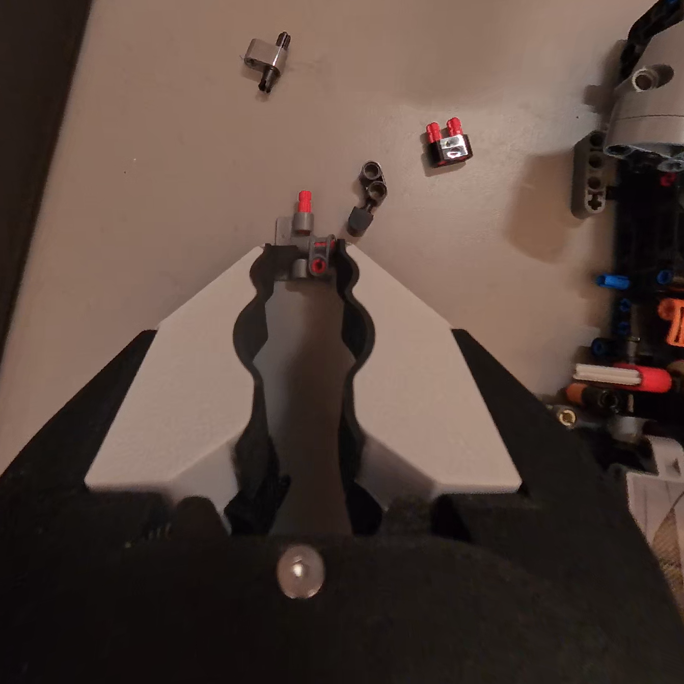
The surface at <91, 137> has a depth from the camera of 14.4cm.
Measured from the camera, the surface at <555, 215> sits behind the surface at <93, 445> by 9.1cm.
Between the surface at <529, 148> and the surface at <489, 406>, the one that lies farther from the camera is the surface at <529, 148>.
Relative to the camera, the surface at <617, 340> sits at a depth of 14.6cm.
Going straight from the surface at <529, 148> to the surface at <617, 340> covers 7.6cm.
